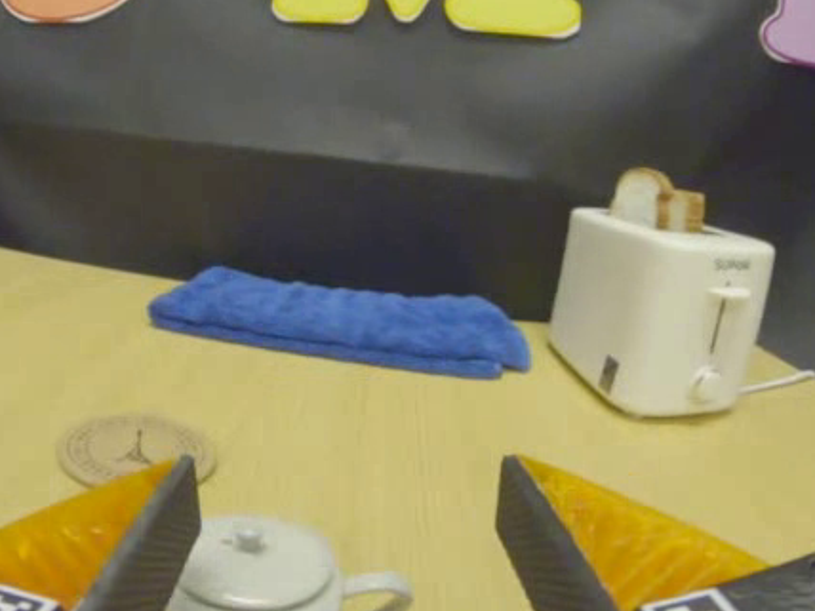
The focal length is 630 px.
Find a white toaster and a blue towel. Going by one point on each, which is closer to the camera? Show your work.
White toaster: at (663, 288), depth ≈ 43.9 cm
Blue towel: at (452, 335), depth ≈ 60.0 cm
Compare the depths: 43.9 < 60.0
Answer: white toaster
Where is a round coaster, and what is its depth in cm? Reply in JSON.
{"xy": [113, 446], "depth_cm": 33.7}
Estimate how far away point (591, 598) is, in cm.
8.0
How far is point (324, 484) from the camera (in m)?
0.338
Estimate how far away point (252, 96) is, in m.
0.737
